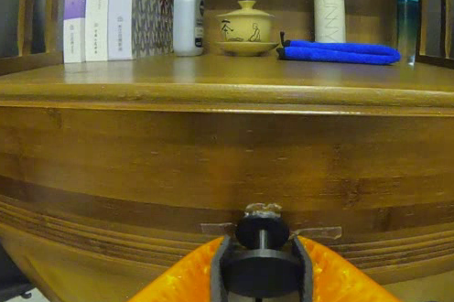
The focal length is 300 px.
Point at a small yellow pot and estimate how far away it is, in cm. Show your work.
Pixel: (247, 23)
Edges: (218, 21), (272, 21)
Apparent size = 272 - 218 = 54 px
Real size ≈ 7.8 cm
Distance = focal length × real size / apparent size = 300 × 7.8 / 54 = 43.3 cm
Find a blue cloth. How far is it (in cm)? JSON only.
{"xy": [300, 50], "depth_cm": 34.6}
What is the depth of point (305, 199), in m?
0.14
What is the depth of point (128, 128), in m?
0.13
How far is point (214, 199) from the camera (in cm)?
14.3
